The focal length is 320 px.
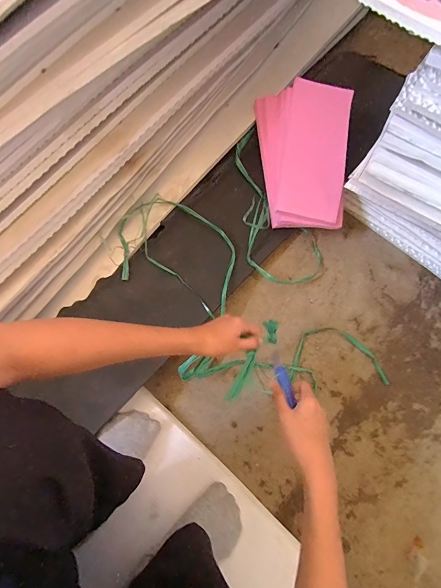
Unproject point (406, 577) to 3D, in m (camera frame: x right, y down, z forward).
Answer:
(0.303, 0.461, 0.520)

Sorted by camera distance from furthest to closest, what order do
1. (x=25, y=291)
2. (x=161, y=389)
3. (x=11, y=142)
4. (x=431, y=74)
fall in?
(x=161, y=389) > (x=25, y=291) > (x=11, y=142) > (x=431, y=74)

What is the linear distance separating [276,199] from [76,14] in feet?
1.312

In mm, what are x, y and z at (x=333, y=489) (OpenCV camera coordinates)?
(121, 207, 340)

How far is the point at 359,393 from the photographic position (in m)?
0.587

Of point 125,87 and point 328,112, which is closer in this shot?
point 125,87

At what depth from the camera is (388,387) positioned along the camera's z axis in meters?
0.590

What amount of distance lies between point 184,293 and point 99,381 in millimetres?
206

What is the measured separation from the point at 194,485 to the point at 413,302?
529 millimetres

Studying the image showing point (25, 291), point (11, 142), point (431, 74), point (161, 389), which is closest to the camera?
point (431, 74)

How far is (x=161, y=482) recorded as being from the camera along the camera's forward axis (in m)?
0.522

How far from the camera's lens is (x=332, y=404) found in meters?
0.585

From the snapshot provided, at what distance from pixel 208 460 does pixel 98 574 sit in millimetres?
211

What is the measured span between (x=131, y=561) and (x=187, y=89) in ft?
2.491

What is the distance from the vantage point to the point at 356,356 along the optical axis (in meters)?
0.606

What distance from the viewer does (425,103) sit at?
39.1cm

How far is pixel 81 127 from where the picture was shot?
0.524 m

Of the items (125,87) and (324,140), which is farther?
(324,140)

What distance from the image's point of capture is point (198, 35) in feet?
1.895

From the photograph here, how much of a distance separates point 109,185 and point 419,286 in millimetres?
622

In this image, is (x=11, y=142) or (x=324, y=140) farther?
(x=324, y=140)

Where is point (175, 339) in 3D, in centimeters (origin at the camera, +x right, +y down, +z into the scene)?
(-5.5, 5.5, 38.7)

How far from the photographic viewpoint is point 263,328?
0.484 metres
